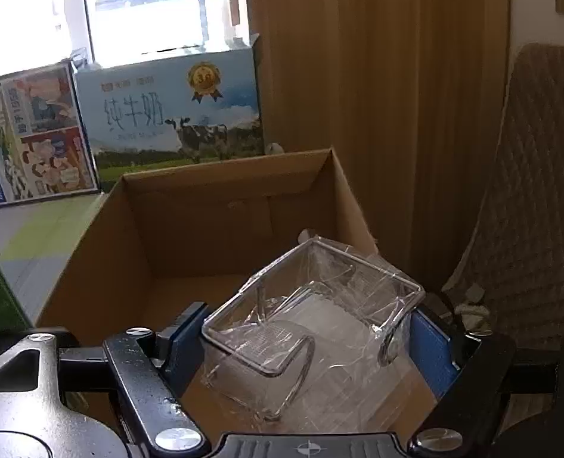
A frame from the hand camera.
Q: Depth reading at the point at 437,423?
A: 6.2 centimeters
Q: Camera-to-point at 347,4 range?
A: 66.2 centimeters
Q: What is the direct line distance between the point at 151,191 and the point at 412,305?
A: 33.0 centimeters
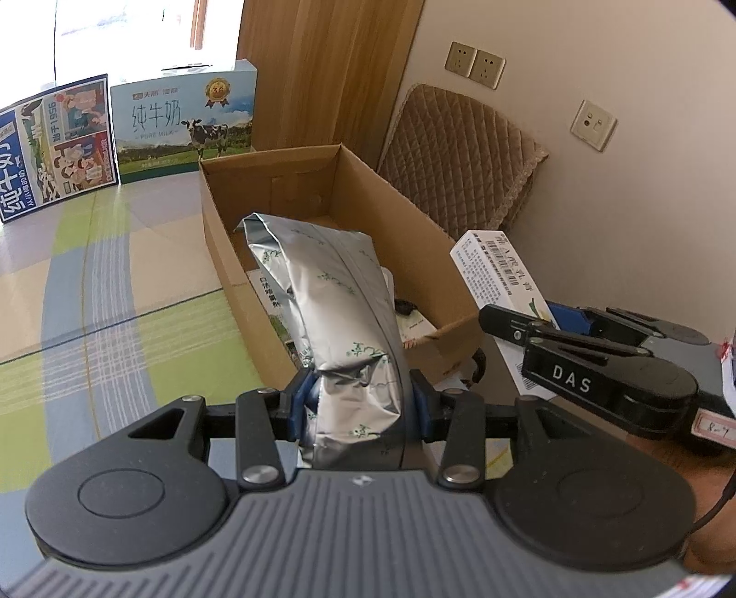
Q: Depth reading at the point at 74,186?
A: 43.8 centimeters
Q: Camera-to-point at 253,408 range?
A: 8.7 centimeters
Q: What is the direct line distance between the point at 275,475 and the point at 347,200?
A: 45.5 centimeters
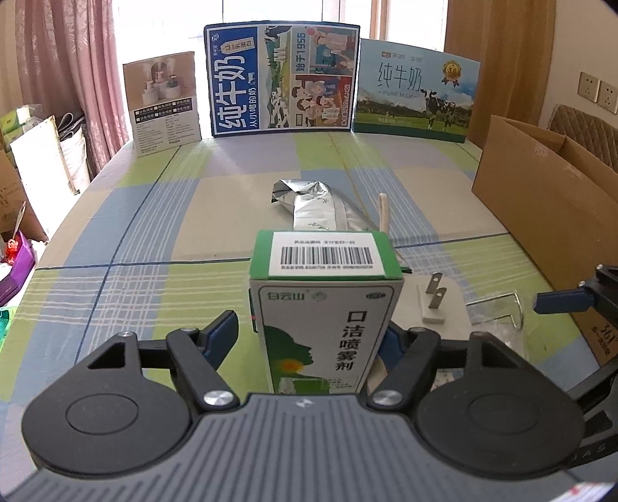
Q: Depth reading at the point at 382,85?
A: 47.2 centimeters
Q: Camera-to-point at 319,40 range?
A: 40.8 centimeters
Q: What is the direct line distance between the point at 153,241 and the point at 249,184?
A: 14.7 centimeters
